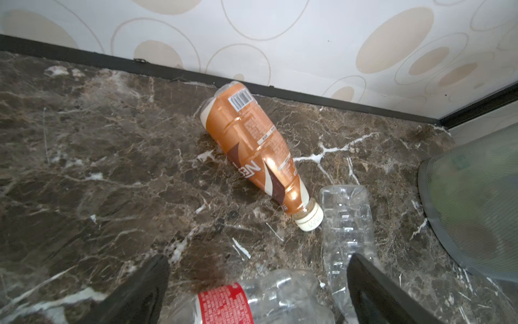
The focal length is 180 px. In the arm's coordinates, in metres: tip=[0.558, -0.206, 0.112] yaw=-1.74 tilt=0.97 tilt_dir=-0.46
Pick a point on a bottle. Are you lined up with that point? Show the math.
Bottle: at (236, 122)
Spot straight below the gripper: (216, 261)
Error right in the picture ~ -0.004 m
Error up in the picture ~ 0.107 m
Picture right, in the arm's axes = (cos(yaw), sin(yaw)) = (cos(-1.74), sin(-1.74)) = (-0.168, -0.986)
Picture up, in the arm's axes = (-sin(yaw), cos(yaw)) = (0.986, -0.168)
Move = error right * picture right + error up * picture up = -0.004 * (-0.168, -0.986) + 0.107 * (0.986, -0.168) = (0.106, -0.014) m
Target = tip + move = (0.558, -0.206) + (0.106, -0.014) = (0.664, -0.220) m
Length of the move = sqrt(0.106**2 + (-0.014)**2) = 0.107 m
Lined up (within 0.02 m)? 0.107 >= 0.02, so no
